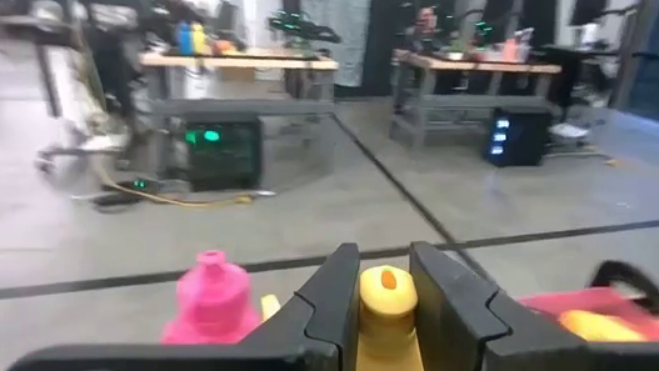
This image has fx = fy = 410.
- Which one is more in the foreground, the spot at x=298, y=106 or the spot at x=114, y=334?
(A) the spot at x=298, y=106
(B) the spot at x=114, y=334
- B
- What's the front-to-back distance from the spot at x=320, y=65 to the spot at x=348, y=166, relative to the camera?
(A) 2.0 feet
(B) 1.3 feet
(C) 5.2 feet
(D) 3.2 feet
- A
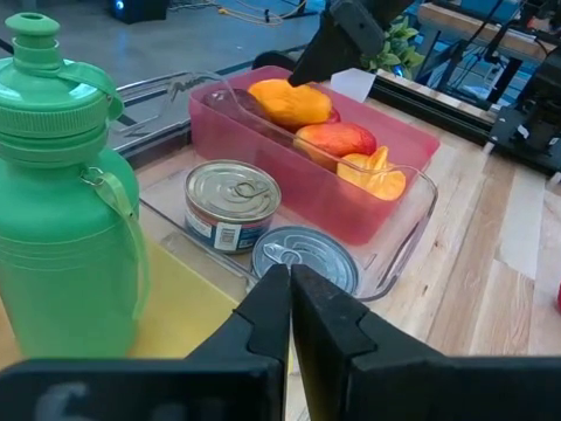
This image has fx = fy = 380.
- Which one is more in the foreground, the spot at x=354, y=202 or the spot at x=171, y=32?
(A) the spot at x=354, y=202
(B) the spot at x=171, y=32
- A
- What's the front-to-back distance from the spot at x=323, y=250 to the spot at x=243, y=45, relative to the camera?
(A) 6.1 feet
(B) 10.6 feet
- B
